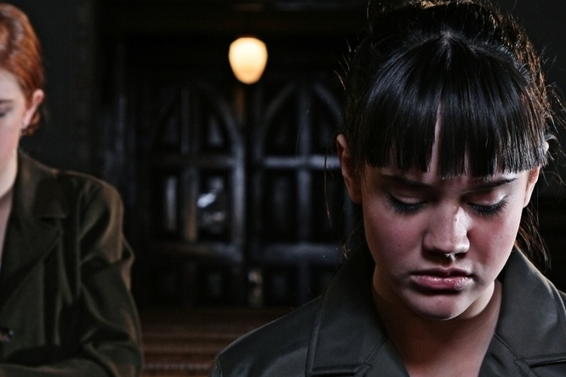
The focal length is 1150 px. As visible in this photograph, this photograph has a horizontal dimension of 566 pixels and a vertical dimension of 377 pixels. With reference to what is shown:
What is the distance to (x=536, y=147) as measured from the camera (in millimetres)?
1216

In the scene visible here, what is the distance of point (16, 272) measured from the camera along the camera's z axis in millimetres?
2266

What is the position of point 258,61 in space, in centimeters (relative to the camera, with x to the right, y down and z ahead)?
(-17, -88, 808)

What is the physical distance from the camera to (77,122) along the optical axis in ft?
29.2

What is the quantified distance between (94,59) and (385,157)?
8011mm

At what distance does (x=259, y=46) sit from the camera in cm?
808

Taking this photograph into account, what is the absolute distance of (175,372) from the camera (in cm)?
308

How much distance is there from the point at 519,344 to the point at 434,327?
0.32ft

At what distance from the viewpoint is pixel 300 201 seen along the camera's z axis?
10.1 meters

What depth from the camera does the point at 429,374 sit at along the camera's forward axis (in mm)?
1317

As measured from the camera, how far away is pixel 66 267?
7.62 ft

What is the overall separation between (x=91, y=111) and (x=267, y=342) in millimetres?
7789

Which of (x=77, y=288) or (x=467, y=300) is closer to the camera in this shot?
(x=467, y=300)

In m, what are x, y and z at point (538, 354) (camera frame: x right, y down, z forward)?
(0.28, 0.18, 1.27)

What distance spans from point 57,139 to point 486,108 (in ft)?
26.1

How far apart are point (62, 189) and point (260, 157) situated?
762 cm

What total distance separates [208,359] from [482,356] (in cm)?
221

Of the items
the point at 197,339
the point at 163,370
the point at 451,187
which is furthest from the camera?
the point at 197,339

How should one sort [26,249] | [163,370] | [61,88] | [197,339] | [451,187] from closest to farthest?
[451,187], [26,249], [163,370], [197,339], [61,88]

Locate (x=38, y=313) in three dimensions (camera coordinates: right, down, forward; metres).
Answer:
(-0.49, 0.25, 2.27)

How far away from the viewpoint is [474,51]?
1.21m

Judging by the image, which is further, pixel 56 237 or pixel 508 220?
pixel 56 237

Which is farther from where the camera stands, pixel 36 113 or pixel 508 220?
pixel 36 113
